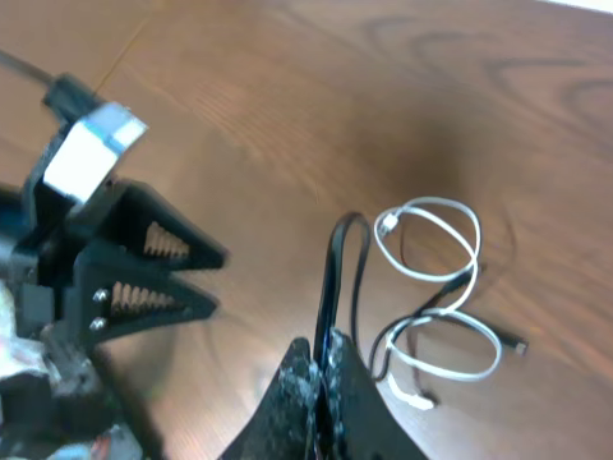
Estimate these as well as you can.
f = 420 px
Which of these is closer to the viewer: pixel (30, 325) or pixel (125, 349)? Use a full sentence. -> Of the two, pixel (30, 325) and pixel (125, 349), the one nearest the camera is pixel (30, 325).
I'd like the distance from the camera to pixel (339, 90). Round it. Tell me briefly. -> The picture puts pixel (339, 90) at a depth of 23 inches.
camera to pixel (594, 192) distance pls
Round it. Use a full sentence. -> From where the picture was taken, pixel (594, 192) is about 16 inches away.
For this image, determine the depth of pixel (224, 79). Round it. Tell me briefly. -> The distance from the camera to pixel (224, 79) is 28 inches.
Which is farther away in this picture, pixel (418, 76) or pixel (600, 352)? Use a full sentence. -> Depth comparison of pixel (418, 76) and pixel (600, 352): the farther is pixel (418, 76).
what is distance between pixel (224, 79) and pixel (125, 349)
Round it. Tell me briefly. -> distance from pixel (224, 79) to pixel (125, 349) is roughly 18 inches
